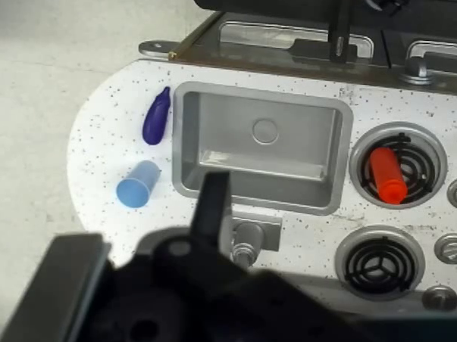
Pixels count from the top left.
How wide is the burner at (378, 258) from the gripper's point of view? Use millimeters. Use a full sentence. The width of the burner at (378, 258) is 129 millimeters.
